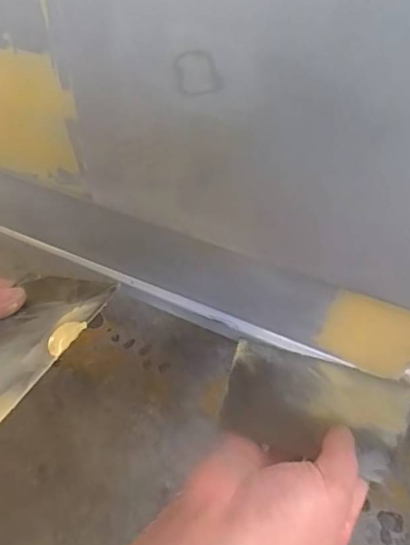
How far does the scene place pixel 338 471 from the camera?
28.4 cm

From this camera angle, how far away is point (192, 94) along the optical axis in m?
0.226

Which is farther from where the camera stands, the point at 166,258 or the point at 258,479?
the point at 166,258

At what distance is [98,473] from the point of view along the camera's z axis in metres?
0.605

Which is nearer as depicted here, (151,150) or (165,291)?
(151,150)

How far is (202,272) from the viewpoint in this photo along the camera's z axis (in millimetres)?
361

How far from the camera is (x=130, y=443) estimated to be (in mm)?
630

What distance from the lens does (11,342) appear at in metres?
0.238

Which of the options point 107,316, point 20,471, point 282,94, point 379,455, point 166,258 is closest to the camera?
point 282,94

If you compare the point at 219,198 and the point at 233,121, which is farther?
the point at 219,198

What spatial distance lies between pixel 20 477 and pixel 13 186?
38.8cm

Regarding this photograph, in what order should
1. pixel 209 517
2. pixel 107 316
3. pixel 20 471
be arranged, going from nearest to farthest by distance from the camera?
pixel 209 517, pixel 20 471, pixel 107 316

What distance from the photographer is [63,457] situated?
61.7 cm

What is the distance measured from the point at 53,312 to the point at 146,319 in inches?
20.65

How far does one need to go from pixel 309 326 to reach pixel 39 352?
0.669 feet

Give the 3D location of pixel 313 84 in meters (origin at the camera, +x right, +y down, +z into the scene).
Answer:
(0.050, -0.087, 0.197)

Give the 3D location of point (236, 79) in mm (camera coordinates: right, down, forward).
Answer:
(16, -95, 209)

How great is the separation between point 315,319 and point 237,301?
0.204 feet

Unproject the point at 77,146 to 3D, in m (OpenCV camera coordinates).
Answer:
(-0.091, -0.090, 0.301)

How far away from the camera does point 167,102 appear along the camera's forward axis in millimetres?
239

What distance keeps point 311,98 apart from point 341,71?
17 mm

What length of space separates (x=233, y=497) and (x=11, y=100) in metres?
0.285

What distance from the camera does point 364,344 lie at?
34.2 centimetres
